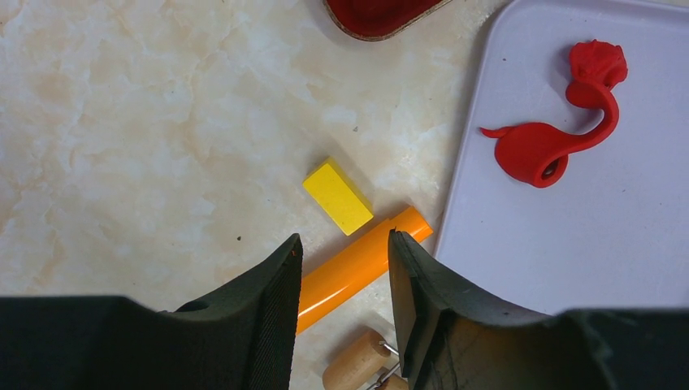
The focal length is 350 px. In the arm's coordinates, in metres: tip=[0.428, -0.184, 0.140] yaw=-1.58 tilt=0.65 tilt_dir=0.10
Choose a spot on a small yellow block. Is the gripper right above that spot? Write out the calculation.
Small yellow block: pixel (328, 184)
Where the gripper would land: (362, 185)
Offset right in the image ~ -0.022 m
Offset up in the image ~ 0.005 m
Image right, in the arm's axes = (cos(yaw), sin(yaw)) = (cos(-1.58), sin(-1.58)) = (-0.009, -1.000)
Image up, in the arm's axes = (-sin(yaw), cos(yaw)) = (1.000, -0.009)
Move = offset right * image right + offset up * image up = -0.022 * (-0.009, -1.000) + 0.005 * (1.000, -0.009) = (0.005, 0.022) m
Goal = tip + move = (0.428, -0.184) + (0.005, 0.022) = (0.433, -0.162) m
Length of the move = sqrt(0.005**2 + 0.022**2) = 0.023 m
Lined up (within 0.02 m)? 0.023 >= 0.02, so no
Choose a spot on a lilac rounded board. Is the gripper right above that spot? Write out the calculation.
Lilac rounded board: pixel (578, 244)
Where the gripper would land: (362, 185)
Offset right in the image ~ 0.167 m
Offset up in the image ~ -0.044 m
Image right, in the arm's axes = (cos(yaw), sin(yaw)) = (cos(-1.58), sin(-1.58)) = (-0.009, -1.000)
Image up, in the arm's axes = (-sin(yaw), cos(yaw)) = (1.000, -0.009)
Move = offset right * image right + offset up * image up = 0.167 * (-0.009, -1.000) + (-0.044) * (1.000, -0.009) = (-0.046, -0.167) m
Goal = tip + move = (0.428, -0.184) + (-0.046, -0.167) = (0.382, -0.351) m
Length of the move = sqrt((-0.046)**2 + (-0.167)**2) = 0.173 m
Lined up (within 0.02 m)? 0.173 >= 0.02, so no
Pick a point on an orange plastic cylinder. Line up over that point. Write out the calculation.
Orange plastic cylinder: pixel (357, 266)
Where the gripper would land: (362, 185)
Offset right in the image ~ -0.002 m
Offset up in the image ~ -0.054 m
Image right, in the arm's axes = (cos(yaw), sin(yaw)) = (cos(-1.58), sin(-1.58)) = (-0.009, -1.000)
Image up, in the arm's axes = (-sin(yaw), cos(yaw)) = (1.000, -0.009)
Move = offset right * image right + offset up * image up = -0.002 * (-0.009, -1.000) + (-0.054) * (1.000, -0.009) = (-0.054, 0.002) m
Goal = tip + move = (0.428, -0.184) + (-0.054, 0.002) = (0.374, -0.182) m
Length of the move = sqrt((-0.054)**2 + 0.002**2) = 0.054 m
Already lined up (within 0.02 m)? 0.054 >= 0.02, so no
